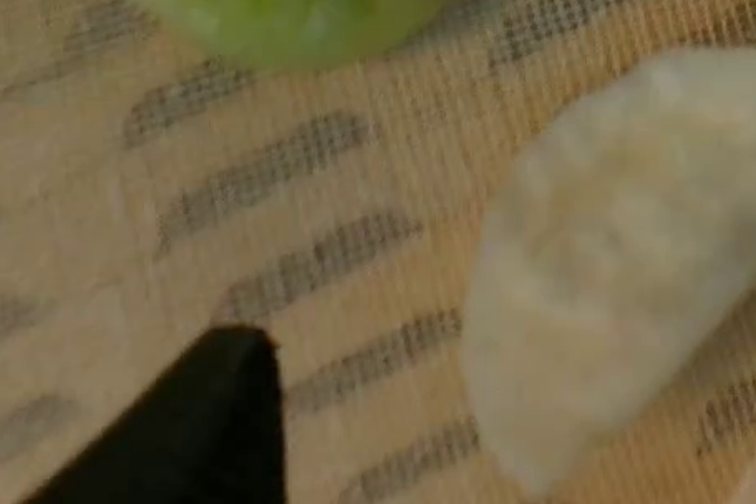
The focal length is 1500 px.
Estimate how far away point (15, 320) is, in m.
0.205
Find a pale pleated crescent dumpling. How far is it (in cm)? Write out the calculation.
Location: (634, 249)
Edges: (536, 136), (727, 317)
Apparent size = sqrt((727 - 536)^2 + (317 - 136)^2) = 263 px
Real size: about 3.4 cm
Distance from the camera = focal length * real size / apparent size = 1500 * 3.4 / 263 = 19.4 cm
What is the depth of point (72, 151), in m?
0.205
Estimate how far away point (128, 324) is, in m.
0.205
